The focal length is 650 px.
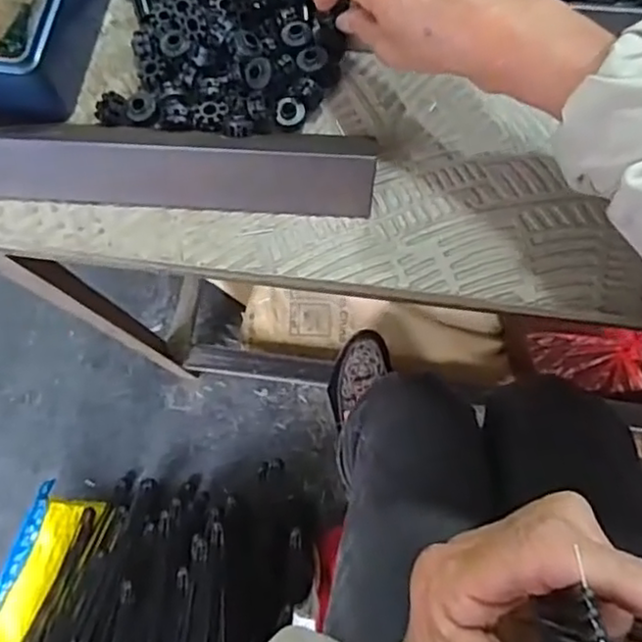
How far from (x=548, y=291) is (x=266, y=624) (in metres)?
0.724

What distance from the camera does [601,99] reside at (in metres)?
0.264

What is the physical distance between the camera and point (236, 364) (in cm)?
101.6

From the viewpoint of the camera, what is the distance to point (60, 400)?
45.93 inches

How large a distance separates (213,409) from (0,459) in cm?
37.5

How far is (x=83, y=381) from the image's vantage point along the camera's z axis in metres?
1.172

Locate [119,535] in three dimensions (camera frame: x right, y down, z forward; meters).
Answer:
(-0.317, 0.323, 1.088)

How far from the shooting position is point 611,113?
0.265 metres

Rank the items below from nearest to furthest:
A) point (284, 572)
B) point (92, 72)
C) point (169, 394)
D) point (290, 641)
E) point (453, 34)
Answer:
point (453, 34), point (290, 641), point (92, 72), point (284, 572), point (169, 394)

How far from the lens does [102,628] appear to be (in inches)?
40.70

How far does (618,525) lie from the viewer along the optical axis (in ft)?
1.745

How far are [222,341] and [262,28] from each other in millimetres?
865

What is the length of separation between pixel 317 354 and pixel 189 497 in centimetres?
31.0

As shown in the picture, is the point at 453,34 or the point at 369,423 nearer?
the point at 453,34

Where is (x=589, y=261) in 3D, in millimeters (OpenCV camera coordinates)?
(144, -34, 351)

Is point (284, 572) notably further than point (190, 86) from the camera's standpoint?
Yes

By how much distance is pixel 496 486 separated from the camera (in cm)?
55.9

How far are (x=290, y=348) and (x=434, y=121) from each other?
71.6 cm

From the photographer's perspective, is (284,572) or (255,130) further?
(284,572)

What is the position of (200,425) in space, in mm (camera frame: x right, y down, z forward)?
(-206, 168, 1151)

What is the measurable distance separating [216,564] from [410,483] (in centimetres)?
47.2

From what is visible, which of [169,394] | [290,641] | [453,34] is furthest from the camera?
[169,394]

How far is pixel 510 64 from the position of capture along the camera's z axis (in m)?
0.289
